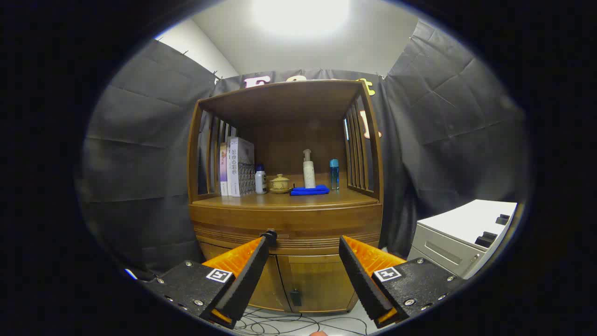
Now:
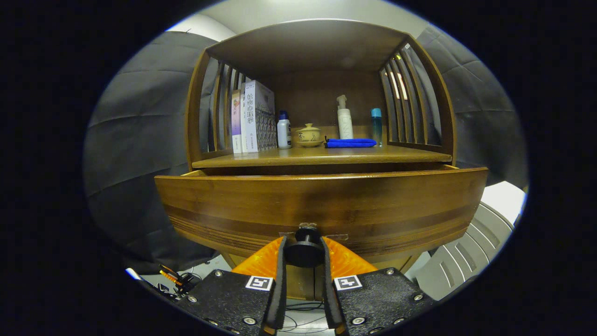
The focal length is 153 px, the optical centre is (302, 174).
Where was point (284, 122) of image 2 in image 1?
[260, 173]
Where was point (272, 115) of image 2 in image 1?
[251, 165]
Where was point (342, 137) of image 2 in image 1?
[306, 185]
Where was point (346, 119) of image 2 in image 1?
[309, 170]
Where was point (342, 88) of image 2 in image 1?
[310, 138]
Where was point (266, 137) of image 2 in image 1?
[246, 184]
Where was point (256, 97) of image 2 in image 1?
[238, 152]
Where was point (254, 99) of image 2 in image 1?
[237, 154]
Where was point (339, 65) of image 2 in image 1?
[308, 119]
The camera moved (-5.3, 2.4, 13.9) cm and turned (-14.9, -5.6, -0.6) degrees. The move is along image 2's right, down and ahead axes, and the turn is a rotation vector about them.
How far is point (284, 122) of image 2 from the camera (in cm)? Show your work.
Match in image 1: (260, 173)
Lens distortion: too large to triangulate
Estimated depth ≈ 44.4 cm
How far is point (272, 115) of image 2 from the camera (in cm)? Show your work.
Match in image 1: (251, 165)
Lens distortion: too large to triangulate
Estimated depth ≈ 50.2 cm
